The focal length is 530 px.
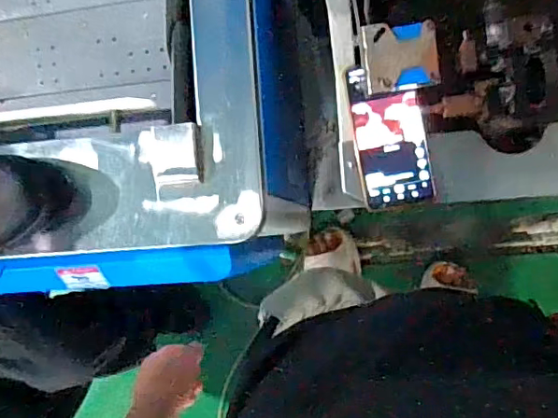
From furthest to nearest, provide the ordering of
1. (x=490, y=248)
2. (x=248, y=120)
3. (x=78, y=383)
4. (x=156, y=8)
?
(x=490, y=248) > (x=78, y=383) > (x=156, y=8) > (x=248, y=120)

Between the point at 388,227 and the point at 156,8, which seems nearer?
the point at 156,8

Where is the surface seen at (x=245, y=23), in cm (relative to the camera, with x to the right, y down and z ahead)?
(-4.5, -25.0, 71.5)

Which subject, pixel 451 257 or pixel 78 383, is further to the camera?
pixel 451 257

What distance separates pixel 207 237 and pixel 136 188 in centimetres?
12.1

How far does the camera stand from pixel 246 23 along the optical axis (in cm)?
71.6

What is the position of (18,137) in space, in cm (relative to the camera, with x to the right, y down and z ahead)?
(-41.0, -11.3, 83.7)

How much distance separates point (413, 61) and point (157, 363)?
1.493ft

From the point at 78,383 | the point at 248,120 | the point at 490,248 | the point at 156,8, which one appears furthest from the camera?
the point at 490,248

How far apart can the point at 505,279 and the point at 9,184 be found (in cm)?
118.6

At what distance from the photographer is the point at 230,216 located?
0.697 metres

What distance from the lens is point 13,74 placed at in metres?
0.852

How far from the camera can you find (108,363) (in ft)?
3.435

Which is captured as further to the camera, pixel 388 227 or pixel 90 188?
pixel 388 227

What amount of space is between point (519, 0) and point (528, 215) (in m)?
0.742

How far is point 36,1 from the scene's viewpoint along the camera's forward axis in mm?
823

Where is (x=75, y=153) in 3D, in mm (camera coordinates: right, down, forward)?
(-282, -77, 735)

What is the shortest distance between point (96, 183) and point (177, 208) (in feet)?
0.393

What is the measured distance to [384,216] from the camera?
1.391m

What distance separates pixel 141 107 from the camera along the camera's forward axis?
2.433 ft

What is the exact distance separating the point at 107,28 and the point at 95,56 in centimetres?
4.6

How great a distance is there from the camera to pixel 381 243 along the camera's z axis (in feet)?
4.622

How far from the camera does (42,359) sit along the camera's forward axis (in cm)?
92.6
